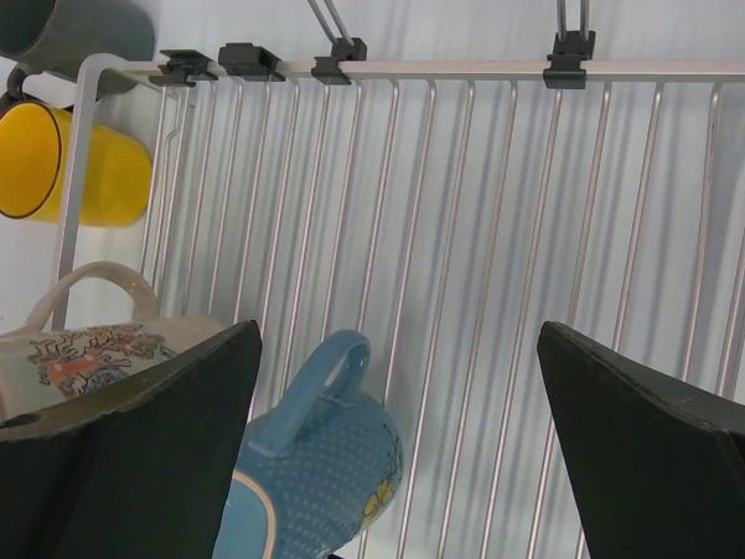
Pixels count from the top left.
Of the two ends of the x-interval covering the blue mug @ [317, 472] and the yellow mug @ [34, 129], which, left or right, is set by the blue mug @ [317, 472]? Right
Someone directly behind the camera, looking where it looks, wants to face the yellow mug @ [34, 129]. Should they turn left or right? Left
